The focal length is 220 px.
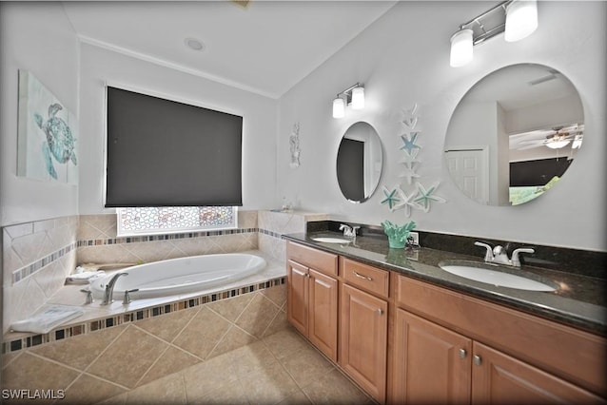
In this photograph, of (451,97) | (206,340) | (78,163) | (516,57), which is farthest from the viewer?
(78,163)

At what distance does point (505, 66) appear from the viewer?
1.22 meters

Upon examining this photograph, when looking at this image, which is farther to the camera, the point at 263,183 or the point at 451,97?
the point at 263,183

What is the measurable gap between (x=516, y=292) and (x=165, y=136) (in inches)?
123

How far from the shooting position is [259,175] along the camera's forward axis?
320 centimetres

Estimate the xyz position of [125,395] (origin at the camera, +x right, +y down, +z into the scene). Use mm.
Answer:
(-1148, 1242, 1402)

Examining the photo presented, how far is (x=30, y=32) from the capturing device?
1.43 metres

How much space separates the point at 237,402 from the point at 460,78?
2.49 meters

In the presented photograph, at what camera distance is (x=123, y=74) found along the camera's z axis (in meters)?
2.32

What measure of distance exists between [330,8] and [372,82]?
0.67 meters

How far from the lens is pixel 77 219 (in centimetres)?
215

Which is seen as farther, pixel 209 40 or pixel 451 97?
pixel 209 40

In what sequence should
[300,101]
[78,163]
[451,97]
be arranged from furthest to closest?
[300,101] > [78,163] > [451,97]

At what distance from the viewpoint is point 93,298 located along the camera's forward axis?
5.29ft

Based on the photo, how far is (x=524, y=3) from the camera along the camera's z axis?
3.50 ft

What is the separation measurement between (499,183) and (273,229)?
2187 mm

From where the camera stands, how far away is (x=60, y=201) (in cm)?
176

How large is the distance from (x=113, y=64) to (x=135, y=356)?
2.74 m

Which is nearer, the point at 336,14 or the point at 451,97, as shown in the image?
the point at 451,97

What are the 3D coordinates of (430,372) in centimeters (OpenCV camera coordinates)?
(59, 80, 102)

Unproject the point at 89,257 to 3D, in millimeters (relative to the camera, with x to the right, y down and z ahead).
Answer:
(-2157, 555, 2204)

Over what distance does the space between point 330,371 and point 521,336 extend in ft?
4.20

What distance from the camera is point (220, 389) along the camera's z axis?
1.45 m
